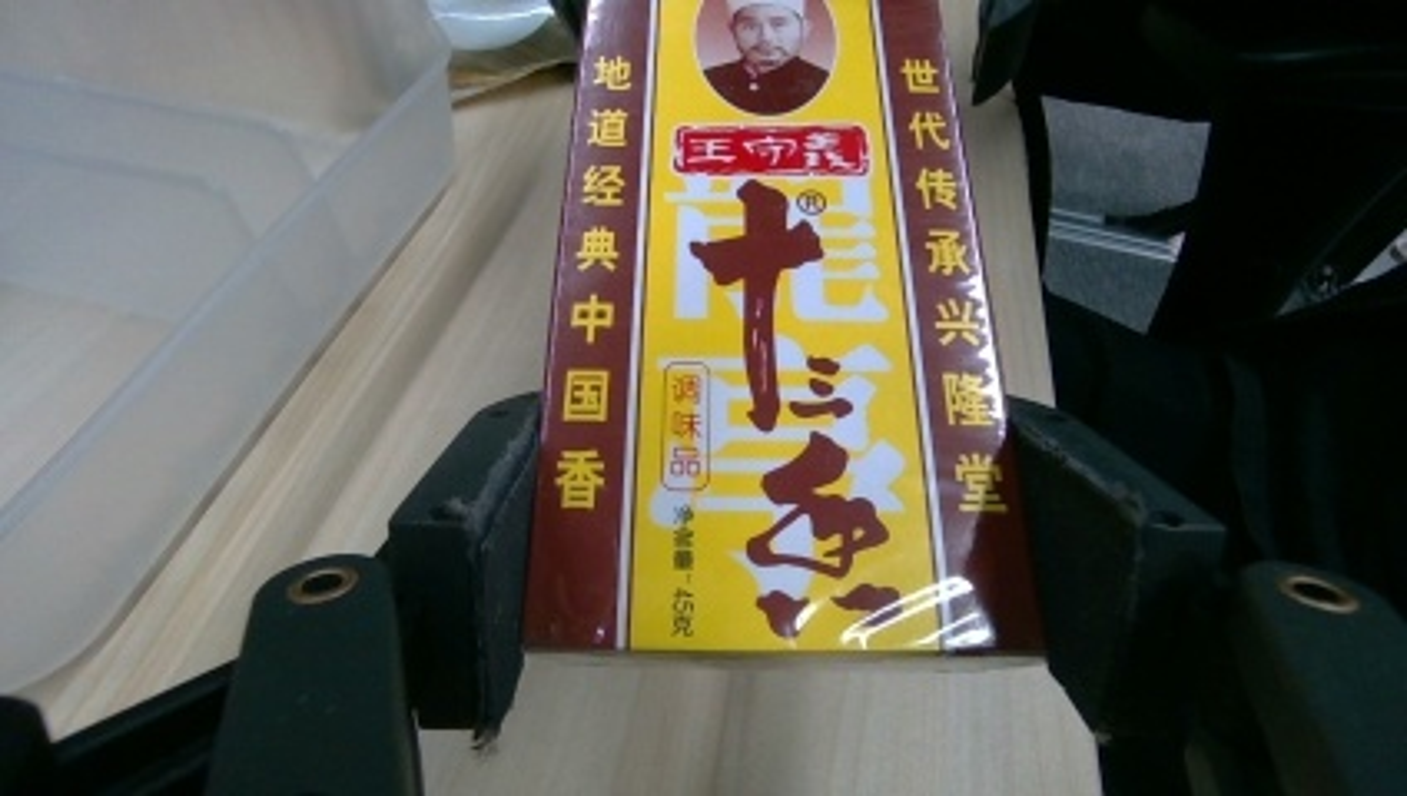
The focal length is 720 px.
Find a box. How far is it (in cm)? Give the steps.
Location: (778, 509)
Edges: (552, 328), (990, 328)
Apparent size = 990 - 552 = 438 px
Actual size ≈ 5.8 cm
Depth = focal length × actual size / apparent size = 720 × 5.8 / 438 = 9.5 cm
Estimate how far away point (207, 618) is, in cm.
16.8
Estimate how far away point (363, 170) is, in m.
0.208
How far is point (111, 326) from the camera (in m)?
0.218
